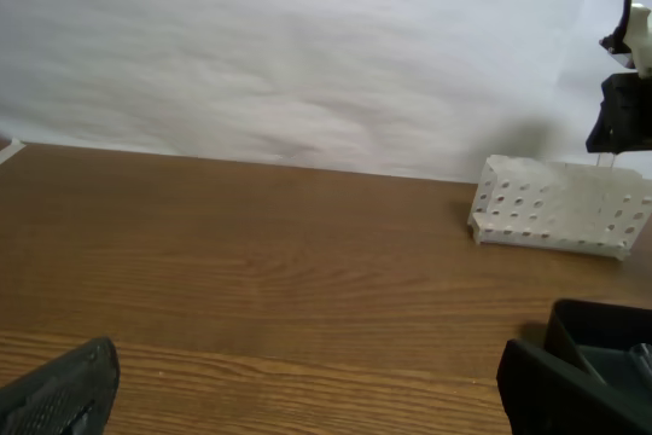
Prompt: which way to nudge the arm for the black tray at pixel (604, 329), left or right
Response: The side of the gripper that the black tray at pixel (604, 329) is on is the right.

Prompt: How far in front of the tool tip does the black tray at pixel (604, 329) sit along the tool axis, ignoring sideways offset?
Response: Looking down the gripper's axis, the fingertips are behind the black tray at pixel (604, 329) by 19.8 cm.

